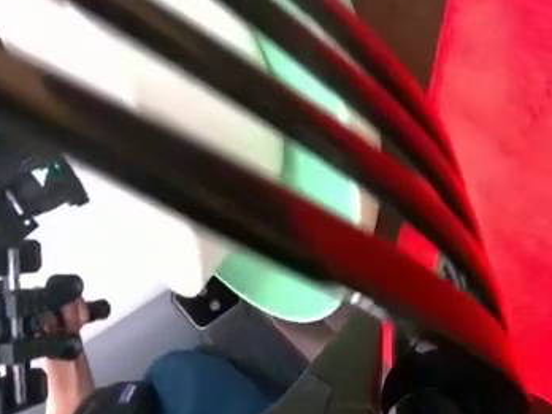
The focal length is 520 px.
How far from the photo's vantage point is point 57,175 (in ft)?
2.71

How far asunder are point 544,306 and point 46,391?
599mm

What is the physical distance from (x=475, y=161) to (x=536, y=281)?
0.04m

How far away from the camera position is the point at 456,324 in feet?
0.23

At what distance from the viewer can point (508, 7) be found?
4.61 inches

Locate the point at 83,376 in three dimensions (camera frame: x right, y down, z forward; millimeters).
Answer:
(-228, 203, 629)

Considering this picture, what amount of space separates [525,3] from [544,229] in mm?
61

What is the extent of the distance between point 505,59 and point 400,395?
3.44 inches

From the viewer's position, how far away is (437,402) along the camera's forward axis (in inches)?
2.55

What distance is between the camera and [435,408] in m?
0.07

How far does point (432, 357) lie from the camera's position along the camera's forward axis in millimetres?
73

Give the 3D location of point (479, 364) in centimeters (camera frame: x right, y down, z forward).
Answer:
(2.8, 2.2, 6.8)

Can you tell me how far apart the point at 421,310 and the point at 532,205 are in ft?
0.29

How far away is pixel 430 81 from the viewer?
150 millimetres

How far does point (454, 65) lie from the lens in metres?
0.14

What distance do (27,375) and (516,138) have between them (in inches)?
23.80

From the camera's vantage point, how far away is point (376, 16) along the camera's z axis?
162 mm

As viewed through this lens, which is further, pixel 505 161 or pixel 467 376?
pixel 505 161

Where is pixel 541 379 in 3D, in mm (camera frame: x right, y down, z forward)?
(93, 61, 168)
